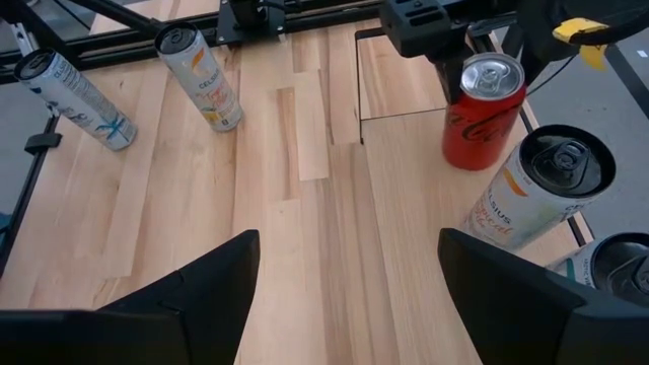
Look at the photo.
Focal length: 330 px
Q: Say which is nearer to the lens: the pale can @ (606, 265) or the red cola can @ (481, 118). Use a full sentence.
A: Between the pale can @ (606, 265) and the red cola can @ (481, 118), the one that comes first in depth is the pale can.
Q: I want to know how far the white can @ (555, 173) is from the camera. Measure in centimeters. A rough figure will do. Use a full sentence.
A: Relative to the camera, the white can @ (555, 173) sits at a depth of 21 cm.
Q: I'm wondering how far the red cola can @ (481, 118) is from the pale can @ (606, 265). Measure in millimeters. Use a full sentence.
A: The estimated distance from the red cola can @ (481, 118) to the pale can @ (606, 265) is 149 mm.
